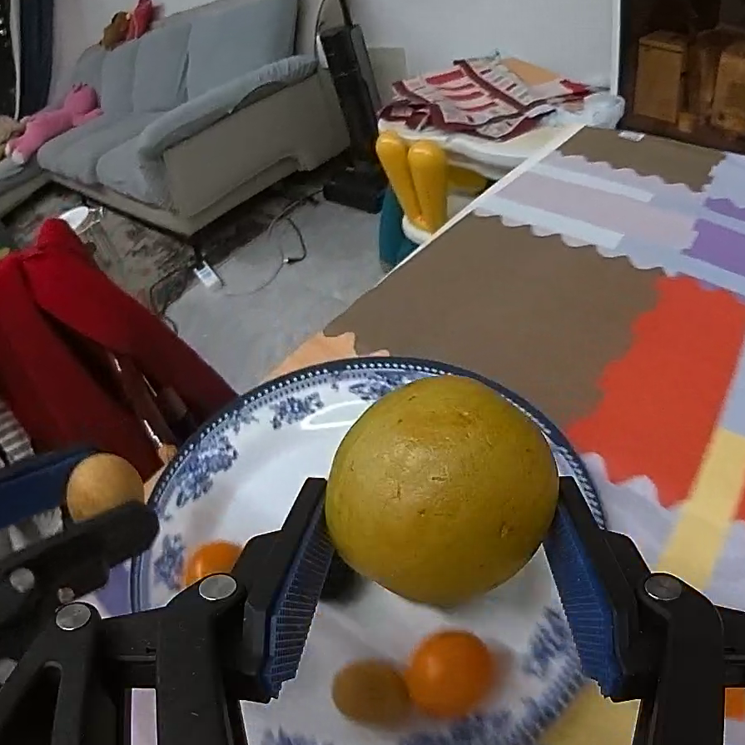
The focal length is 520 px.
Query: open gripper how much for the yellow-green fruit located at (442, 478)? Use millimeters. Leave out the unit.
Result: 47
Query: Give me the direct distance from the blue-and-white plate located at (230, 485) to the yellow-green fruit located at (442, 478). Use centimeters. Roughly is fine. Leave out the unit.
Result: 18
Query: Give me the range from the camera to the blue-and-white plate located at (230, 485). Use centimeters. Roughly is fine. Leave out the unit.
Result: 24
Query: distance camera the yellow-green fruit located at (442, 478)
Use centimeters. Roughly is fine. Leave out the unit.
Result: 10
